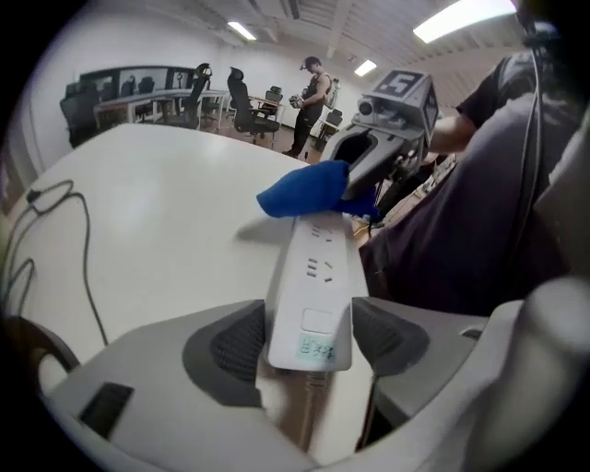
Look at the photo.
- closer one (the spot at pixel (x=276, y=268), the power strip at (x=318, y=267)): the power strip at (x=318, y=267)
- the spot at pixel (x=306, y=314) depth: 7.9 centimetres
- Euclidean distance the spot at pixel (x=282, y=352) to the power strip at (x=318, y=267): 6.0 centimetres
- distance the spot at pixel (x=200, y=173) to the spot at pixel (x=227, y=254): 15.3 centimetres
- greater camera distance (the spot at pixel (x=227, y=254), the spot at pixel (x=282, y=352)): the spot at pixel (x=227, y=254)
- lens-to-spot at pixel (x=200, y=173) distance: 17.6 centimetres
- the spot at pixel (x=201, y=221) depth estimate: 13.0 centimetres
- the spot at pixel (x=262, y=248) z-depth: 14.1 centimetres
